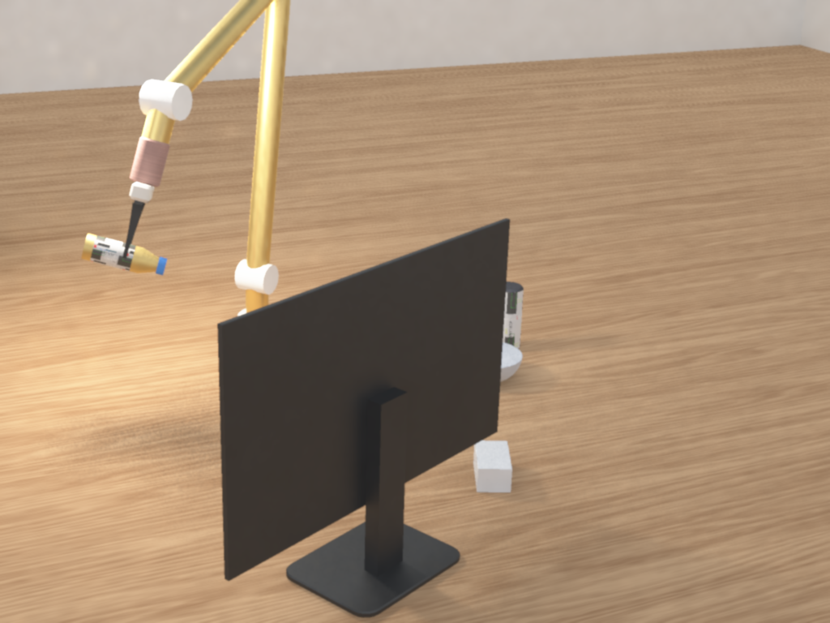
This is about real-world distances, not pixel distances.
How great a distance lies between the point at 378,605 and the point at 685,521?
1.769 feet

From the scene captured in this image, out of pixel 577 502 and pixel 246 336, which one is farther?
pixel 577 502

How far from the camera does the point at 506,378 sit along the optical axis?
249.4 centimetres

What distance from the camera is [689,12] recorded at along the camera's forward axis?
18.604 feet

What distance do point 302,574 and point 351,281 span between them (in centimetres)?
45.3

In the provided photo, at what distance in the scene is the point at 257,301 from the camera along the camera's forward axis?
2.674 meters

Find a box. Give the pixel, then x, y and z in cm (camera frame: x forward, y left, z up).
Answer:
[492,466], at (211.3, -12.4, -24.8)

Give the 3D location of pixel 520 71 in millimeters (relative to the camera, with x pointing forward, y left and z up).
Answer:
(5231, -419, 948)

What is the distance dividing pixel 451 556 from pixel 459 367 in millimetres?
277

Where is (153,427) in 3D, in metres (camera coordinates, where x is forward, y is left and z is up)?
(2.299, 0.455, -0.202)

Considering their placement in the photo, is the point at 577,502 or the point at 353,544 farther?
the point at 577,502

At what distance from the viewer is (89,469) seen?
2.156 m

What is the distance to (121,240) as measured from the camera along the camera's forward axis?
3.210 metres

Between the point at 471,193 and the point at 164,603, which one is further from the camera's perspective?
the point at 471,193

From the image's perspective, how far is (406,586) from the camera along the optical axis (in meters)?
1.852

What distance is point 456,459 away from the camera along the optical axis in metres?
2.225

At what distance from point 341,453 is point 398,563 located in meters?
0.227

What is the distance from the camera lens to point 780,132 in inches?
174.24
